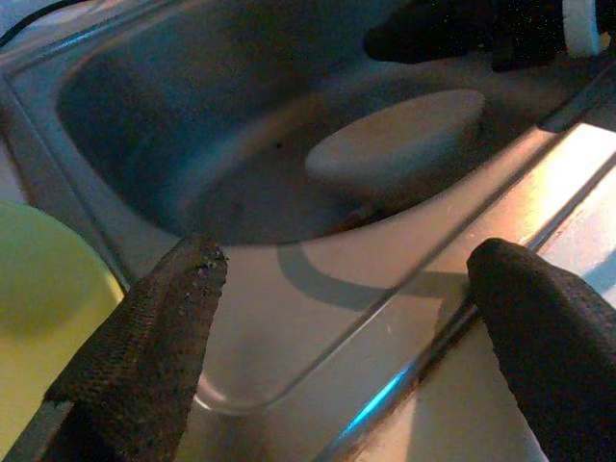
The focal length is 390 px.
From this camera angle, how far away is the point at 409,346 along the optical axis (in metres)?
0.101

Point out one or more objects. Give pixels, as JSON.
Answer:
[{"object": "white plate", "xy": [394, 144]}]

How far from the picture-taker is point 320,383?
0.100 m

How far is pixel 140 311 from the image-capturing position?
0.220 feet

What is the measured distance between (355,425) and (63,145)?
9.13 inches

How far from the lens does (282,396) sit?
0.329 feet

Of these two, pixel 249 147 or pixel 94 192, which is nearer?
pixel 94 192

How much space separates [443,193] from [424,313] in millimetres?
43

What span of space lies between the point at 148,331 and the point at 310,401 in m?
0.051

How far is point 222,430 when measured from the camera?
9.7 centimetres

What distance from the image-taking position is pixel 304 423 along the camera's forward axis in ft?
0.311

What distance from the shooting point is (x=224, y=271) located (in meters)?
0.097

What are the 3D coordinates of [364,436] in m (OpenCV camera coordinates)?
(0.013, 0.047, 0.092)

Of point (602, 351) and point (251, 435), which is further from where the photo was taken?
point (251, 435)

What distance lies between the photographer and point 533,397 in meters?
0.075

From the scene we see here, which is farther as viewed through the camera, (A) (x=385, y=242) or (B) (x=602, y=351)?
(A) (x=385, y=242)

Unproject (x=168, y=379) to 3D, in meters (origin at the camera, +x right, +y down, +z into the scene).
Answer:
(-0.025, 0.025, 0.068)
